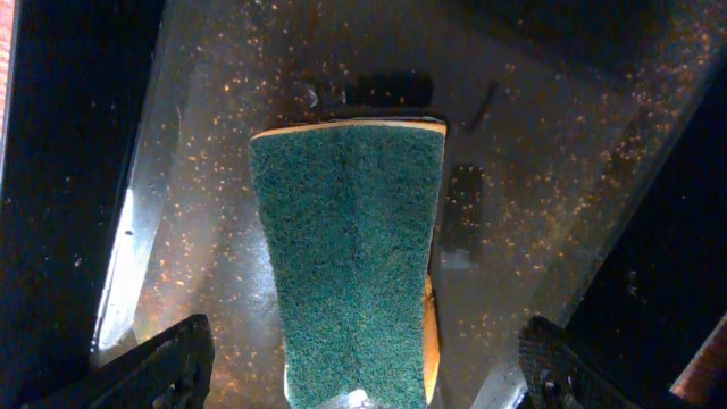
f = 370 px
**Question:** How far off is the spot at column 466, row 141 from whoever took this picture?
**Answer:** about 4.9 inches

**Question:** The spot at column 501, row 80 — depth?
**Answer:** about 4.7 inches

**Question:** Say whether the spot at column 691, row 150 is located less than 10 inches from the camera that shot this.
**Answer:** yes

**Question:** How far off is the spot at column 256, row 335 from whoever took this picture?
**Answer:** about 5.8 inches

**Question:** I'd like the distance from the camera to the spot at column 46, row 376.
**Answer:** about 5.3 inches

